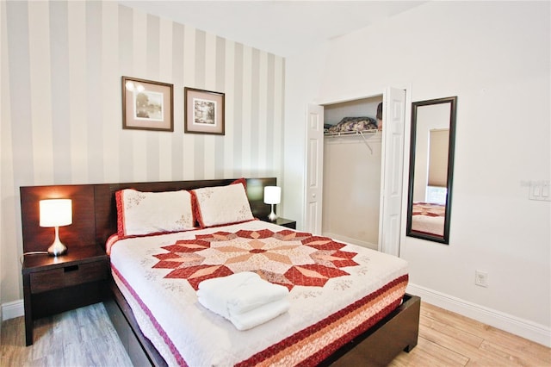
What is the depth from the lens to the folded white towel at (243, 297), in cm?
127.2
